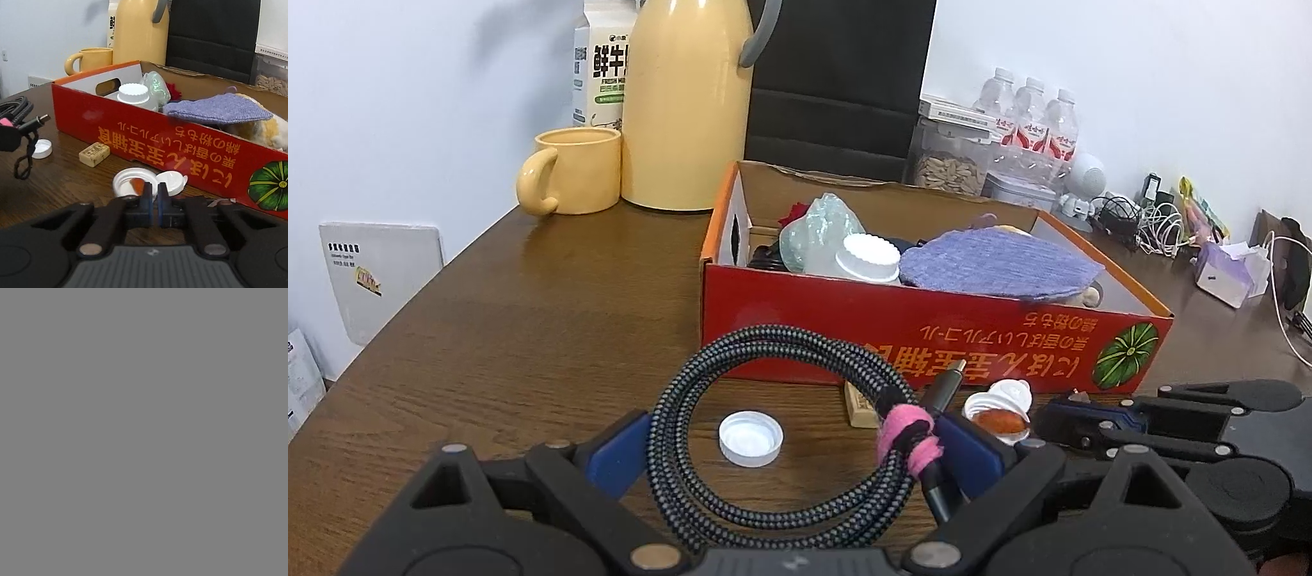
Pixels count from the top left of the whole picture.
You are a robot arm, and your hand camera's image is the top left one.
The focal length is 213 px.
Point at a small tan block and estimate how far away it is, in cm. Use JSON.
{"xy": [94, 154], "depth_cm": 22.8}
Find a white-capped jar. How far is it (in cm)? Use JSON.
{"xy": [133, 97], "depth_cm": 25.2}
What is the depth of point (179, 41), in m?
0.562
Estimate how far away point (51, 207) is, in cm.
17.0
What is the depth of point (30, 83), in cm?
117.4
